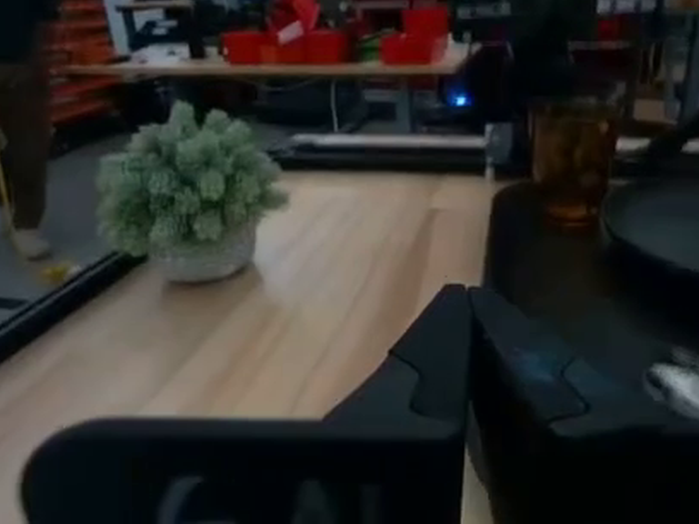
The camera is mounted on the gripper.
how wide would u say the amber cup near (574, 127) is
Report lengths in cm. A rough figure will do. Probably around 7cm.
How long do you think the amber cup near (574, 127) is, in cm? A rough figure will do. 13cm, roughly.
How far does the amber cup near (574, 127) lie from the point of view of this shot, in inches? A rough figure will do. Approximately 21in.
